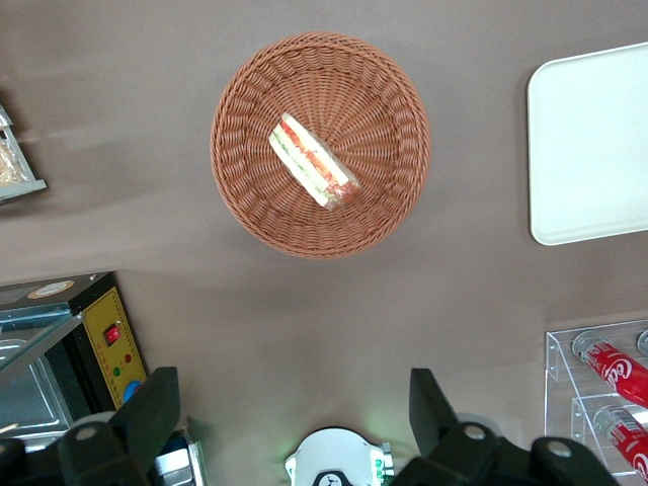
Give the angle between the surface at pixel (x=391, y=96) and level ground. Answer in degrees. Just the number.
63
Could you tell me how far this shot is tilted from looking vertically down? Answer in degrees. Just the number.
17
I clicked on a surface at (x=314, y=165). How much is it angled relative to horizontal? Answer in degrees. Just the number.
44
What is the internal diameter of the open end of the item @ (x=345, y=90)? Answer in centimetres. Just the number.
27
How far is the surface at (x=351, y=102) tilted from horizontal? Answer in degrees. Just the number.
6
